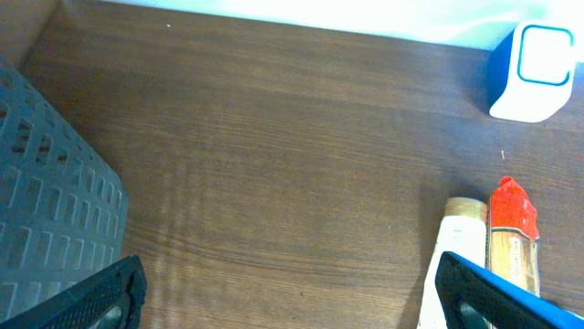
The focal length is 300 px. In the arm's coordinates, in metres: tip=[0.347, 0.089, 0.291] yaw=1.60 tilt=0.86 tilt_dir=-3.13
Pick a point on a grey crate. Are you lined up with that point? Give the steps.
Grey crate: pixel (64, 197)
Going straight down, the gripper lands at: (287, 285)
Offset right in the image ≈ -0.202 m
Offset up in the image ≈ 0.069 m
Image right, in the arm's axes = (cos(yaw), sin(yaw)) = (cos(1.60), sin(1.60)) = (-0.029, 1.000)
Image up, in the arm's axes = (-sin(yaw), cos(yaw)) = (-1.000, -0.029)
Move = offset right · image right + offset up · image up = -0.202 · (-0.029, 1.000) + 0.069 · (-1.000, -0.029) = (-0.063, -0.204) m
Target = tip + move = (0.347, 0.089) + (-0.063, -0.204) = (0.284, -0.115) m
Distance to move = √((-0.063)² + (-0.204)²) = 0.214 m
Lined up (within 0.02 m)? 0.214 ≥ 0.02, so no
